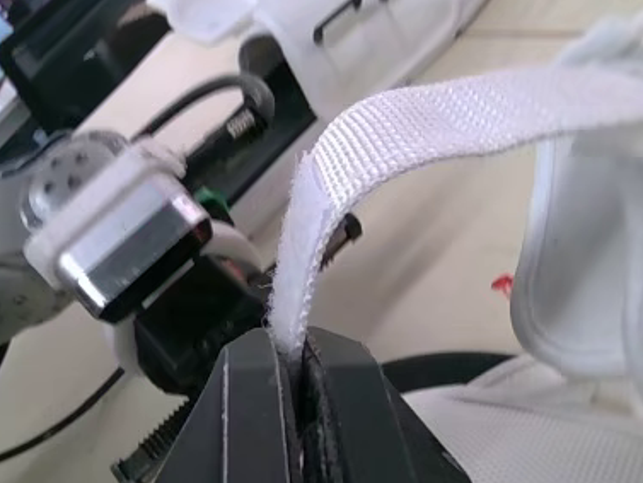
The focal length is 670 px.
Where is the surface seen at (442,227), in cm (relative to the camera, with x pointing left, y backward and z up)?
(-4.9, -28.8, 0.5)

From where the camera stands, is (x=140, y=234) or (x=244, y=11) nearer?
(x=140, y=234)

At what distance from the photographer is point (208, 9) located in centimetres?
43.5

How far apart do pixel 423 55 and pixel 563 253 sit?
29.0 centimetres

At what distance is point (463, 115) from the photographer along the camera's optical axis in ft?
0.30

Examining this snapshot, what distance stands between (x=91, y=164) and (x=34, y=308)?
7.2 centimetres

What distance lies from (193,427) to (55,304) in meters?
0.24

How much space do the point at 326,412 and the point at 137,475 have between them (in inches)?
7.37

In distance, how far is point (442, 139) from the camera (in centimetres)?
8.8

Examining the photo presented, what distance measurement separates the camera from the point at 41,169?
27.5 cm

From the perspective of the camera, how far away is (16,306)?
27.7 cm

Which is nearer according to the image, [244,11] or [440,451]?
[440,451]

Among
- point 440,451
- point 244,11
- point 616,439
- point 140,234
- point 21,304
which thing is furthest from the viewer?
point 244,11

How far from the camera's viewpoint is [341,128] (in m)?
0.09

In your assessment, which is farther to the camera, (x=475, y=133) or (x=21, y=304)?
(x=21, y=304)

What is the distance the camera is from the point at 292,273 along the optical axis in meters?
0.09

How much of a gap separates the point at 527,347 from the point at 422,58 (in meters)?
0.29

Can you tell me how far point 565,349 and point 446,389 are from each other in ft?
0.18

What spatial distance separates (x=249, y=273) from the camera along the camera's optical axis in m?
0.22

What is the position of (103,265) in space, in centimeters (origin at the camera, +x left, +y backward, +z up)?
(6.7, -19.8, -0.7)

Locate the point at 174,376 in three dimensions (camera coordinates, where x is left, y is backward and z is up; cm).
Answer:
(4.8, -21.1, -4.4)

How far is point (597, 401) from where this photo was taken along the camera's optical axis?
0.15m

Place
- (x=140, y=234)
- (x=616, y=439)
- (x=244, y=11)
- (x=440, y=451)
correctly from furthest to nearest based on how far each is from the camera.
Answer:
1. (x=244, y=11)
2. (x=140, y=234)
3. (x=616, y=439)
4. (x=440, y=451)
